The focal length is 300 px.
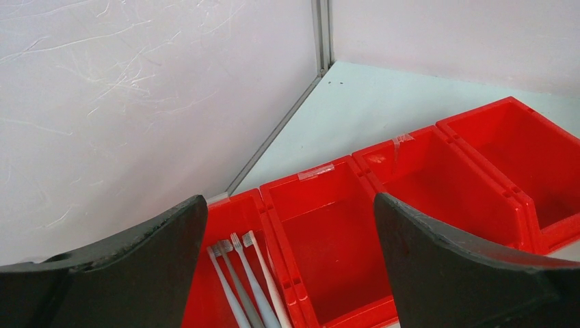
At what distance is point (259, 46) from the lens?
48.4cm

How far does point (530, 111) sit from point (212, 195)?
473 mm

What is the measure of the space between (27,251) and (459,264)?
362 mm

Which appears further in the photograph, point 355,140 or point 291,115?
point 291,115

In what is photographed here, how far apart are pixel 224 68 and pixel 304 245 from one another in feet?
0.904

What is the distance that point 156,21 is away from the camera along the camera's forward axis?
1.051 ft

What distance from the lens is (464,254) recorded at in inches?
2.85

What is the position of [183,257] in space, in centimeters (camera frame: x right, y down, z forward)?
(-4.4, 3.7, 11.8)

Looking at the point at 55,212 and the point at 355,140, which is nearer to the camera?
the point at 55,212

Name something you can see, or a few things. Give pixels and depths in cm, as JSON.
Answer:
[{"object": "red compartmented plastic bin", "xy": [356, 164], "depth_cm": 35.5}]

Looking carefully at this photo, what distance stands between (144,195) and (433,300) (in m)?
0.368

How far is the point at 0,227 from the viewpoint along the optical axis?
254 millimetres

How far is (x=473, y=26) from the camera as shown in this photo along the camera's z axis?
19.70 inches

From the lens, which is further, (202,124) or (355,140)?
(355,140)

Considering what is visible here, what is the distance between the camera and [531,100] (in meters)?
0.504

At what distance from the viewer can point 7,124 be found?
0.779ft

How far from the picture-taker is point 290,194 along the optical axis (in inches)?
14.39

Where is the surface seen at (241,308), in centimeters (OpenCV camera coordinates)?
(-5.2, 14.9, 30.3)
